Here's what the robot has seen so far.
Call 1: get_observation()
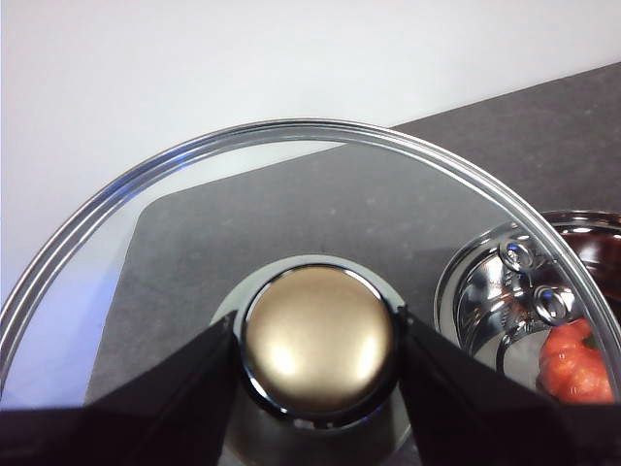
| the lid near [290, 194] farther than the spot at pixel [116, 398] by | 71.5 cm |
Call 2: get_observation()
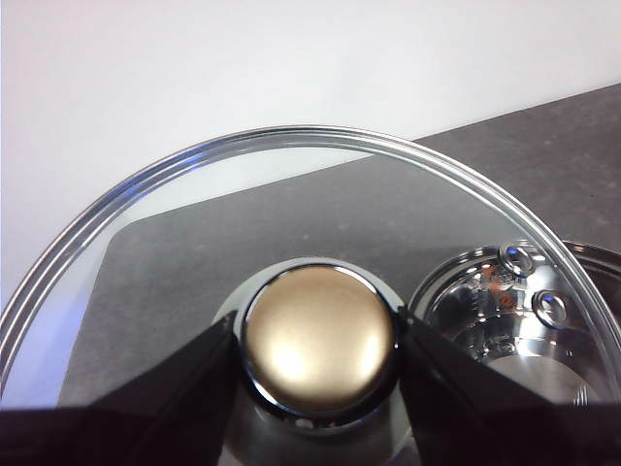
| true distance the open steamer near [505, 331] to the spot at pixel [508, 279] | 5.5 cm |
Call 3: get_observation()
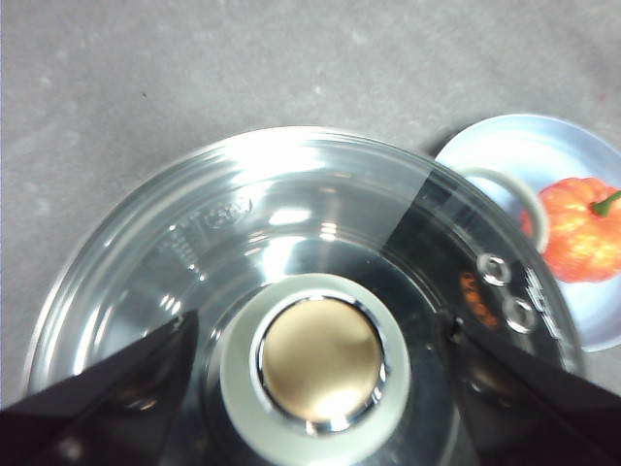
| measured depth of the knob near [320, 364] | 13.9 cm |
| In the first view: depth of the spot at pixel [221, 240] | 75.1 cm |
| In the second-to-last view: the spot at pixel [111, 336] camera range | 65.7 cm |
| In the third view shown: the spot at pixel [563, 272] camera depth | 32.0 cm |
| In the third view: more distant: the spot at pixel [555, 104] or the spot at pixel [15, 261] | the spot at pixel [555, 104] |
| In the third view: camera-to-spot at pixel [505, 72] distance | 43.0 cm |
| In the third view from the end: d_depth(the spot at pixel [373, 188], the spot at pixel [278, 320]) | 64.0 cm |
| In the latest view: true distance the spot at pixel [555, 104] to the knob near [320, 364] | 39.5 cm |
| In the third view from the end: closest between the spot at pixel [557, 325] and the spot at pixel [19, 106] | the spot at pixel [557, 325] |
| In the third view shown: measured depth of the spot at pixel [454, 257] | 22.8 cm |
